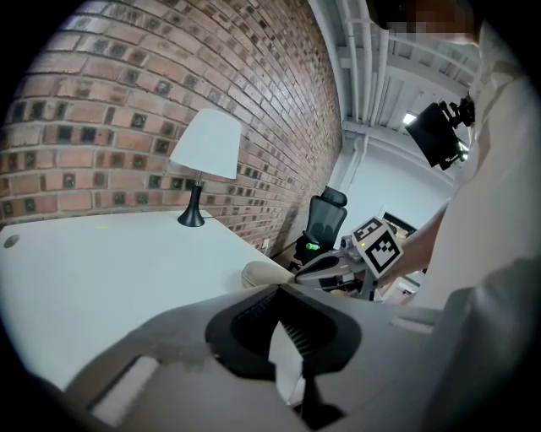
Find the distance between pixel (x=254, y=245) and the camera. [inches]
Approx. 44.0 inches

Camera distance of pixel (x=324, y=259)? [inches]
Approx. 9.9 inches

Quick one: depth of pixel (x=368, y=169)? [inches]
Approx. 87.8 inches

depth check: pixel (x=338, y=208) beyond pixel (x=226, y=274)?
Yes

